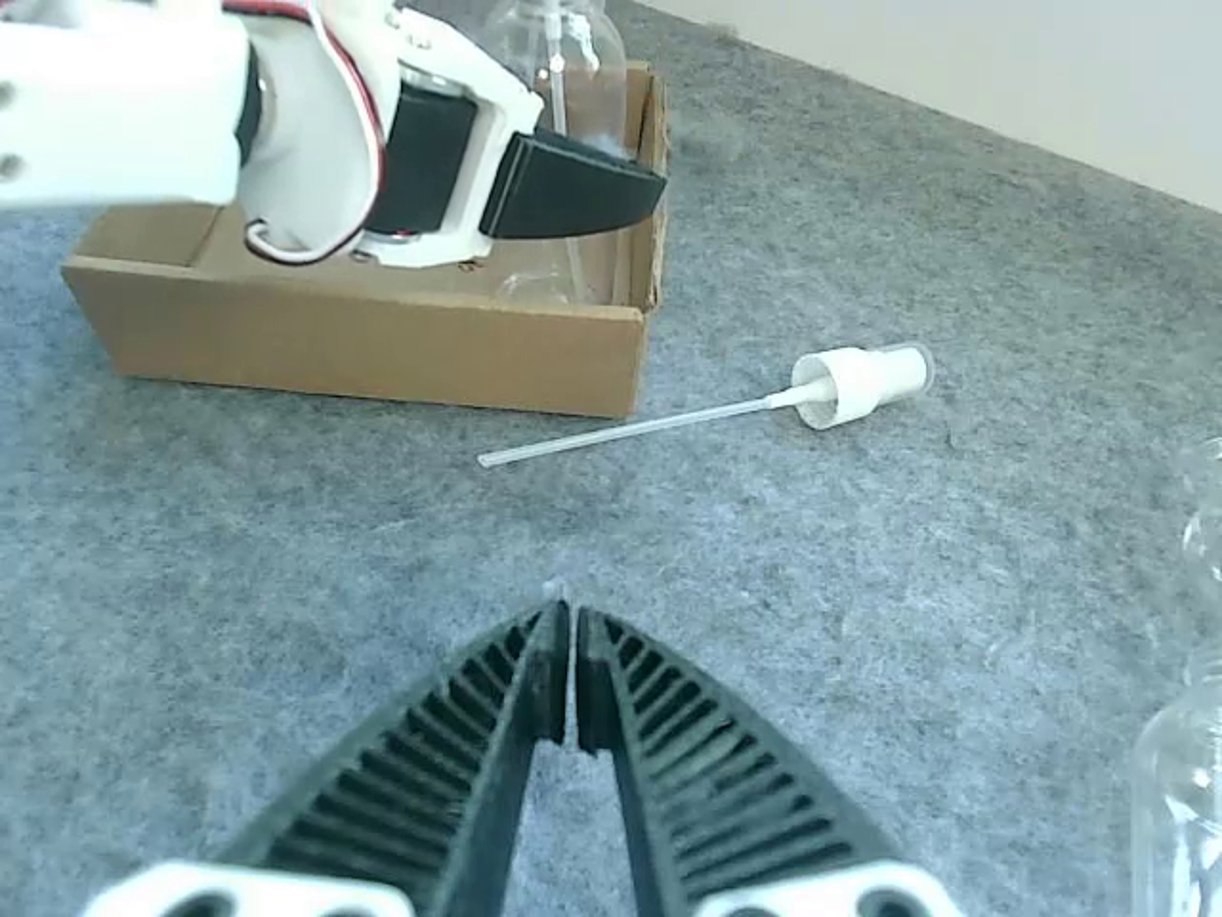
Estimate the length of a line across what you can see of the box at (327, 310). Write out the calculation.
Real size ≈ 15.1 cm
Endpoints: (82, 310), (649, 312)
Size in the image = √((649 - 82)² + (312 - 310)²) = 567 px
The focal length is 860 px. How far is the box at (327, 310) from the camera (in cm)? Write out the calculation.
Depth = focal length · real size / size in the image = 860 · 15.1 / 567 = 22.9 cm
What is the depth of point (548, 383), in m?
0.247
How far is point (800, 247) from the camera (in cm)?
32.9
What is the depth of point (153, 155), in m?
0.133
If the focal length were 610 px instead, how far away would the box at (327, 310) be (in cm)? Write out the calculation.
Depth = focal length · real size / size in the image = 610 · 15.1 / 567 = 16.2 cm
